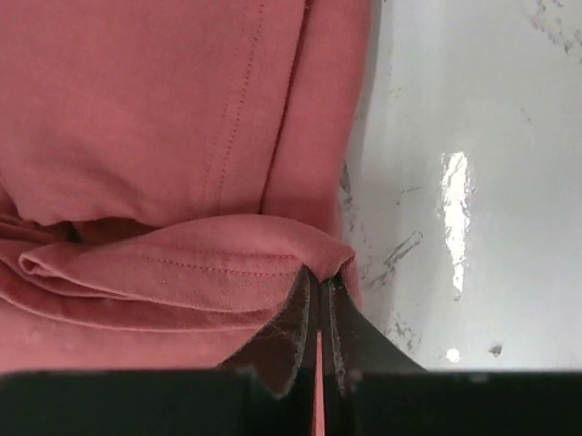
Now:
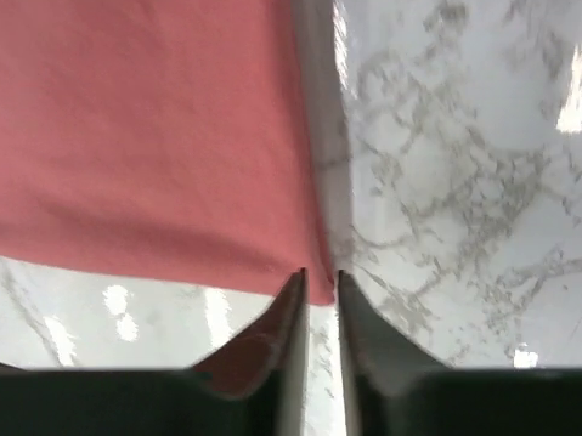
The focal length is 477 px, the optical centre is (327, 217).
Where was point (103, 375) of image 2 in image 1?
on the gripper
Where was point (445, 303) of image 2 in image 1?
out of view
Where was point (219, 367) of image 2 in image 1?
on the gripper
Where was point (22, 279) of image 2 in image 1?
out of view
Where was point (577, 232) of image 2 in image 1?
out of view
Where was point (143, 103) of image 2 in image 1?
out of view
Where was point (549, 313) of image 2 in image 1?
out of view
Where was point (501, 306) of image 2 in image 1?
out of view
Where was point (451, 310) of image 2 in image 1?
out of view
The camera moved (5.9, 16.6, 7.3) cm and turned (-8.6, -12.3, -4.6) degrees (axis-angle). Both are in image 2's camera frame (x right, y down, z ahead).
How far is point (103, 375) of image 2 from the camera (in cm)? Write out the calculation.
Same point in image 1: it moves with the camera, so can't triangulate
Estimated depth ≈ 3.4 cm
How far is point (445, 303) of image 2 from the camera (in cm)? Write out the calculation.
Same point in image 1: out of view, so can't triangulate
Estimated depth ≈ 18.7 cm
